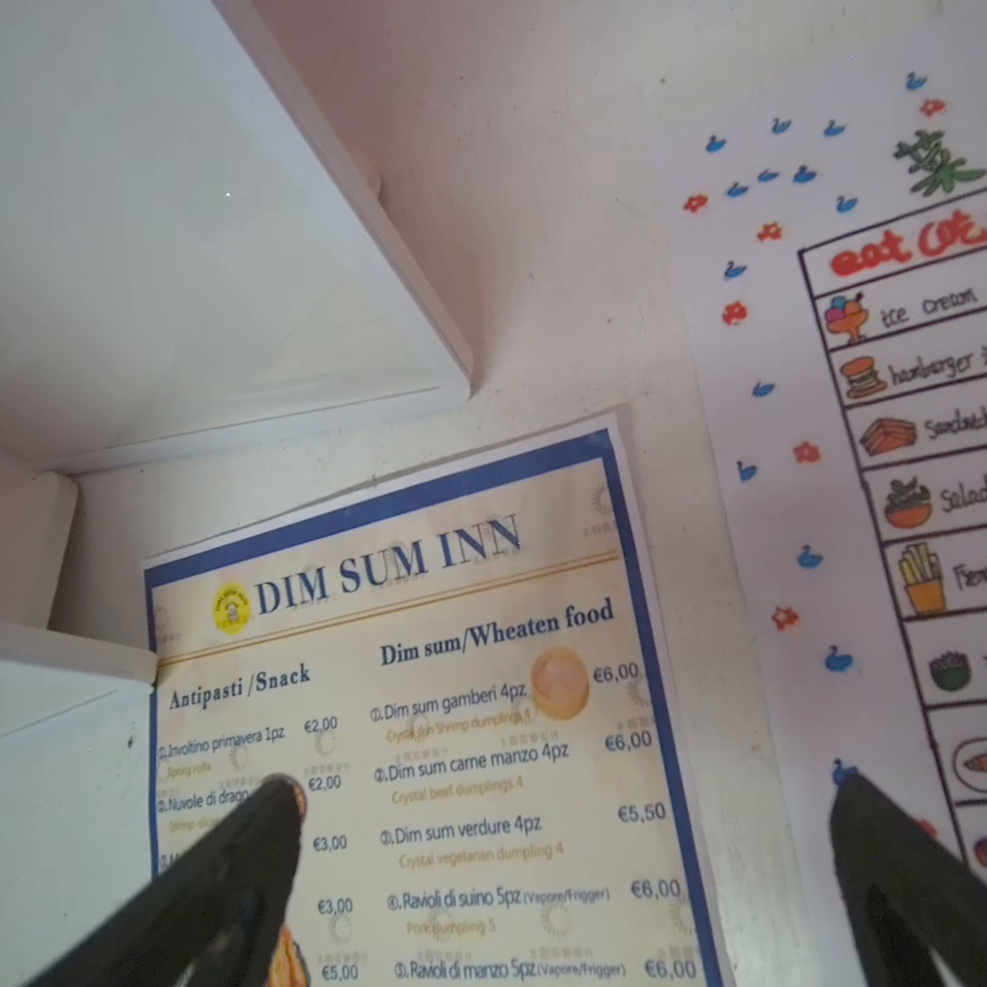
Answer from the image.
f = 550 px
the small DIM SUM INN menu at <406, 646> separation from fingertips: 110 millimeters.
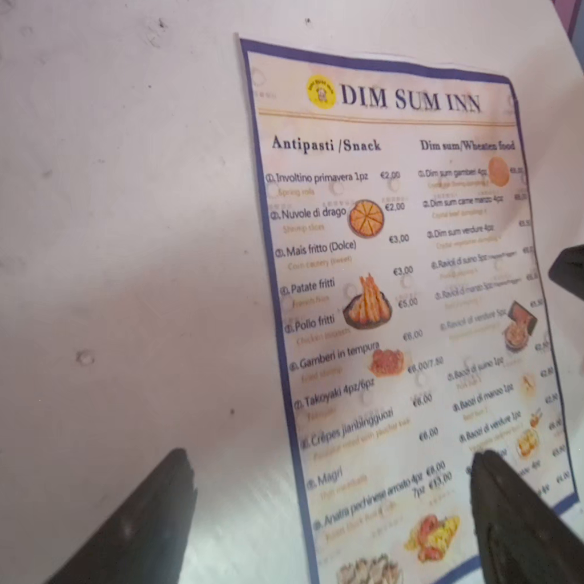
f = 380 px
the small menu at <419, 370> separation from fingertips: 74 millimeters.
